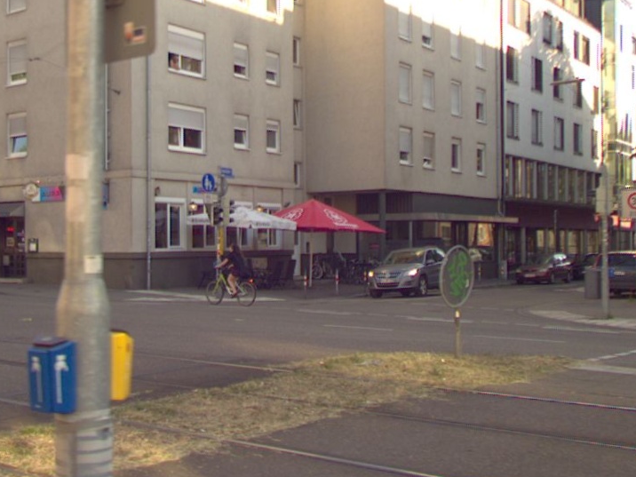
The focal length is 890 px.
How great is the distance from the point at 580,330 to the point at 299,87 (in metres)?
23.7

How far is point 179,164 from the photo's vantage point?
31.1m

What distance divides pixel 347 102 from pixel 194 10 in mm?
36443

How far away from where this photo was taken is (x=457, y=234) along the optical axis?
45258mm

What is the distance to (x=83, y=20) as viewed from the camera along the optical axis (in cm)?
260

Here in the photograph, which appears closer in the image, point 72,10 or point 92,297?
point 72,10

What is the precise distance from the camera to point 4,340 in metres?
12.7

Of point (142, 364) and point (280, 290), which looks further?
point (280, 290)

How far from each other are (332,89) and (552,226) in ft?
71.9

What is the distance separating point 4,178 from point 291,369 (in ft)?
84.9

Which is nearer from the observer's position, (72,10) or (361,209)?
(72,10)

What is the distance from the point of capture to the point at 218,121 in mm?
32998

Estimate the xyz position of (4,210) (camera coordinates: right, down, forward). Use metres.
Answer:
(-11.78, -1.00, 32.21)

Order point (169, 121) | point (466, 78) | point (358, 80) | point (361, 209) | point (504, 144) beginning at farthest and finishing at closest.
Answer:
point (504, 144) > point (466, 78) > point (361, 209) > point (358, 80) > point (169, 121)

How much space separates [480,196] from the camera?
151 feet

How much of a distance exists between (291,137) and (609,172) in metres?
18.1

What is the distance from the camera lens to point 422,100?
134 ft

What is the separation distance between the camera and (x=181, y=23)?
8.17 ft

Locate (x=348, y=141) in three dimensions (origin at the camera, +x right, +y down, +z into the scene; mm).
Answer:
(1236, -4047, 38517)

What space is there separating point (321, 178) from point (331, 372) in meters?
30.0

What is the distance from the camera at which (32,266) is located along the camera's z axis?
104 feet

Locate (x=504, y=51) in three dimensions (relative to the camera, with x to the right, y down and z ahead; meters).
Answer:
(9.84, -9.78, 49.17)

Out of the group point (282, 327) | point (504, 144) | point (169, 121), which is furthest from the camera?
point (504, 144)
